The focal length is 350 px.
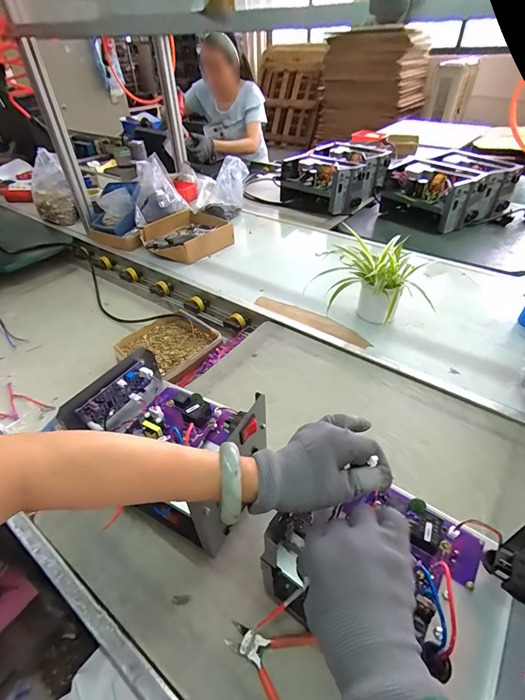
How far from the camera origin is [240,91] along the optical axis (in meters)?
1.768

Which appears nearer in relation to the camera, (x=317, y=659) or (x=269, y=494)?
(x=269, y=494)

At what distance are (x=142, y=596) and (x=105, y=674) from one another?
0.444ft

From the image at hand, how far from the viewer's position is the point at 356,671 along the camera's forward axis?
223 mm

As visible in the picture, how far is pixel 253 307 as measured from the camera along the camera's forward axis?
92.2 centimetres

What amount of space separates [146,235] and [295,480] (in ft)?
3.651

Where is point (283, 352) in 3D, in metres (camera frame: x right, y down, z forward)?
(0.048, 0.005, 0.786)

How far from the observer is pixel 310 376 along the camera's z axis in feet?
2.400

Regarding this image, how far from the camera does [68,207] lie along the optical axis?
1.377 meters

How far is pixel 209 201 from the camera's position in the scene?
4.543ft

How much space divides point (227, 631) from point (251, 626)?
0.097 ft

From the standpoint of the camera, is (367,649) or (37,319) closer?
(367,649)

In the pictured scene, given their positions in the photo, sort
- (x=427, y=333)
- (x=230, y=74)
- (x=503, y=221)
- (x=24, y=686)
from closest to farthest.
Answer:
1. (x=427, y=333)
2. (x=24, y=686)
3. (x=503, y=221)
4. (x=230, y=74)

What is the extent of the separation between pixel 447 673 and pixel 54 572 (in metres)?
0.466

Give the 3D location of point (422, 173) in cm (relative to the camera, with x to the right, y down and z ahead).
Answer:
(54.9, -60.7, 121.5)

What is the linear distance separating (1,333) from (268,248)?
36.72 inches

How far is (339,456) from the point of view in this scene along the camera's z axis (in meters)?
0.316

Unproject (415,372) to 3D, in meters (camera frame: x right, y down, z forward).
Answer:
(0.314, 0.046, 0.716)

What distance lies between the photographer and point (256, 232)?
139.7 cm

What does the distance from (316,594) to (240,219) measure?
4.369ft

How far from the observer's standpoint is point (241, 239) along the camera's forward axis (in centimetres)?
138.5

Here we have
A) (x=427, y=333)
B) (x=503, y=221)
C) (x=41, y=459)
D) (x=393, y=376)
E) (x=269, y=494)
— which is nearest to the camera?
(x=41, y=459)

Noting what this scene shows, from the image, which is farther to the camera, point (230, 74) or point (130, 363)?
point (230, 74)
